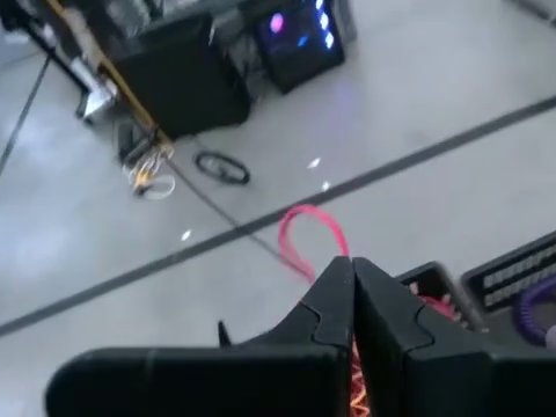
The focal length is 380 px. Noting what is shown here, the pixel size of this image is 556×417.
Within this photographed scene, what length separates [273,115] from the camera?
2.295m

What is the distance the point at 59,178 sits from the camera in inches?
107.26

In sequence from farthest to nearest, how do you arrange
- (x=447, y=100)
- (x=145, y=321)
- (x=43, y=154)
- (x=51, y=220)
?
(x=43, y=154), (x=51, y=220), (x=447, y=100), (x=145, y=321)

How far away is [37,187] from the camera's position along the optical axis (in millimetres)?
2770

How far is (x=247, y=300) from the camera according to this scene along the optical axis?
155.3 centimetres

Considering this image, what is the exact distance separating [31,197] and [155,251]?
4.393 feet

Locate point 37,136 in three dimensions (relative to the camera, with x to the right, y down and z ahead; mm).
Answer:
(-1958, -594, 3291)

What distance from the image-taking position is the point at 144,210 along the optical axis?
217.8 centimetres

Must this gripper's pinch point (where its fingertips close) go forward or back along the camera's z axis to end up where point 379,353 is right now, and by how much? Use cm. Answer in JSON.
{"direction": "back", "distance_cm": 3.6}

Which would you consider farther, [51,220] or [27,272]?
[51,220]

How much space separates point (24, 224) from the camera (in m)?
2.535

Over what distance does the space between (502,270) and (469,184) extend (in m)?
1.445

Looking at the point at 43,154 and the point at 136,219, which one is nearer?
the point at 136,219

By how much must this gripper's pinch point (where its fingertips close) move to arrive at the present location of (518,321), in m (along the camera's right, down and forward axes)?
(0.150, 0.061, 0.141)

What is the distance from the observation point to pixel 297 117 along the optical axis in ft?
7.251

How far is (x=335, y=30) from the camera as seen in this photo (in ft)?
7.468

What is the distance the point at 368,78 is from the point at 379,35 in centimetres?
46.3

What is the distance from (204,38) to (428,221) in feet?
4.739

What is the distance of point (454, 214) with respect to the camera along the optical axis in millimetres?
1444

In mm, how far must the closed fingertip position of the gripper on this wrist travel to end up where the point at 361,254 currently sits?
1427

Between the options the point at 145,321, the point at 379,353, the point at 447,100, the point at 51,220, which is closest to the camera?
the point at 379,353

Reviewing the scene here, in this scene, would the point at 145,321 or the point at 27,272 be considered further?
the point at 27,272

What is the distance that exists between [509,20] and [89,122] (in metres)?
2.974

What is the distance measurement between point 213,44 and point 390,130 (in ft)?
3.478

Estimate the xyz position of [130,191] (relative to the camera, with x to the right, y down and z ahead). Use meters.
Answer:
(-0.871, -0.100, 2.341)

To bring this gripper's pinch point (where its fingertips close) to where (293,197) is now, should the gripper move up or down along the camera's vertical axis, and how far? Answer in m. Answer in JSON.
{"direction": "up", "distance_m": 0.073}

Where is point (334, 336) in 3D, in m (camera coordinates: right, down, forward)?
(0.010, 0.021, 0.062)
